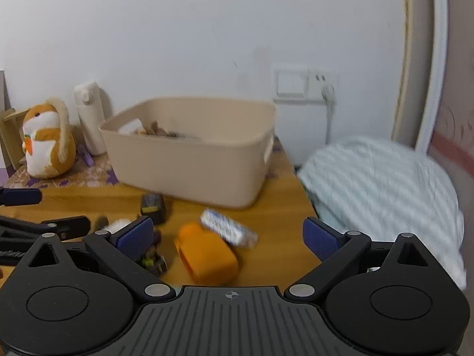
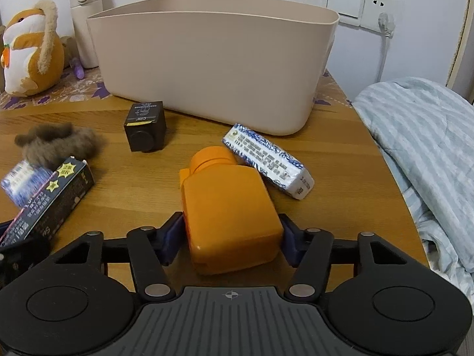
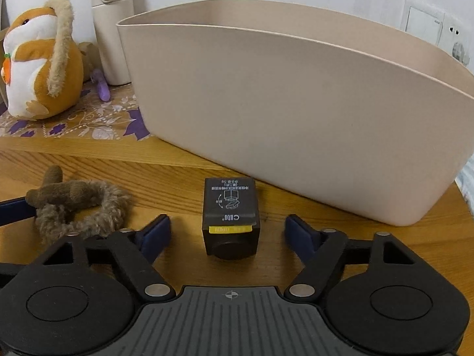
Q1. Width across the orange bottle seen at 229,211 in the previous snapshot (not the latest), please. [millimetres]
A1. 49

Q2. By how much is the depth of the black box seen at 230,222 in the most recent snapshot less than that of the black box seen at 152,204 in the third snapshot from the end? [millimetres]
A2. 211

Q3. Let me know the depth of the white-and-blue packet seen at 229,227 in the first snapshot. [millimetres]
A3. 285

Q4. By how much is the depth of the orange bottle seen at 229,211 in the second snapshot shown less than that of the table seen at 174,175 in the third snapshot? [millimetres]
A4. 73

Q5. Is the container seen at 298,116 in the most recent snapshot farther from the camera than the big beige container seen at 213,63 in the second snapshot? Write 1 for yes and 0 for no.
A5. 0

